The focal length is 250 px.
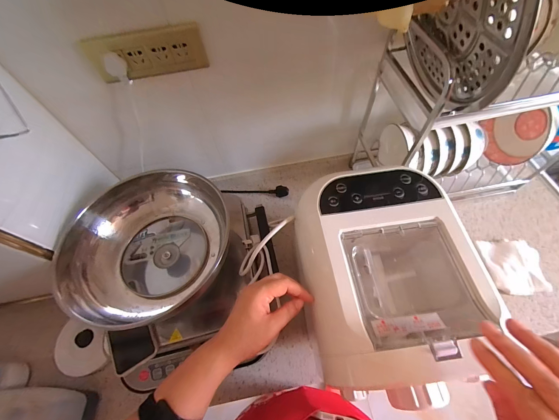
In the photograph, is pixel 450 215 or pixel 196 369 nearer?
pixel 196 369

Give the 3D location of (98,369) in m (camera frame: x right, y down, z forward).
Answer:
(-0.377, 0.332, 0.515)

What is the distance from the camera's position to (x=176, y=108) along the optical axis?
0.50 m

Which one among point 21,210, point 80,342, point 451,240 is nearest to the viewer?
point 451,240

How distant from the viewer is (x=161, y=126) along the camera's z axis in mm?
525

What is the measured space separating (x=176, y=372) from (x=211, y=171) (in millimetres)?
538

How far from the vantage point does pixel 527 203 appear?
0.65 m

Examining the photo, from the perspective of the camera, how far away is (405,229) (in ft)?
1.17

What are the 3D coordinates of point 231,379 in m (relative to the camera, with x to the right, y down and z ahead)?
(-0.101, 0.356, 0.520)

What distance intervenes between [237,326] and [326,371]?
0.13 metres

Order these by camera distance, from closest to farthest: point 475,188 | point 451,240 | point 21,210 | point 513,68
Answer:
point 513,68, point 451,240, point 21,210, point 475,188

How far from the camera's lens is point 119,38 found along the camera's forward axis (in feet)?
1.23

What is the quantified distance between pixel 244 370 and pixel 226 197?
381 millimetres

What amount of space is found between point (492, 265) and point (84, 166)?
949mm

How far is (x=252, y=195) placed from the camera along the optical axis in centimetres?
74.1

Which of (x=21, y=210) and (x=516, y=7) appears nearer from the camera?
(x=516, y=7)

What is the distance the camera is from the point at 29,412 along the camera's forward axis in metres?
0.38

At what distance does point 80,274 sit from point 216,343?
0.957 ft

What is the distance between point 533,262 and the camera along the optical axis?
57.5 centimetres

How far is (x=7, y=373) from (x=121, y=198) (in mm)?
391

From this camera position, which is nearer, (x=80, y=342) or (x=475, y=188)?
(x=80, y=342)

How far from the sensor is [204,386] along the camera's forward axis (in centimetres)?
28.1

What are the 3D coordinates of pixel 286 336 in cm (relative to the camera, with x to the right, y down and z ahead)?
(1.5, 28.6, 55.7)
